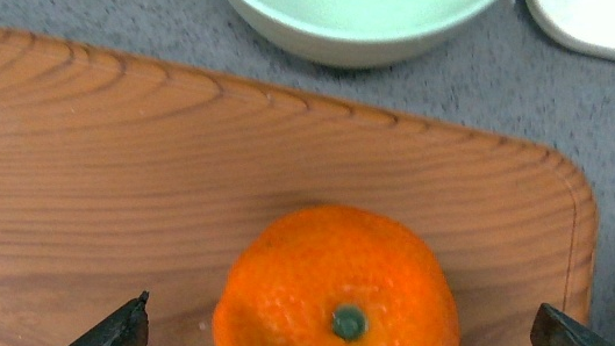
To centre the wooden board near [93, 175] in a zoomed-in view, which direction should the image itself be dragged, left or right?
right

If a hook dragged the wooden board near [93, 175] horizontally until it lined up with the picture's centre, would it move left or right?
right

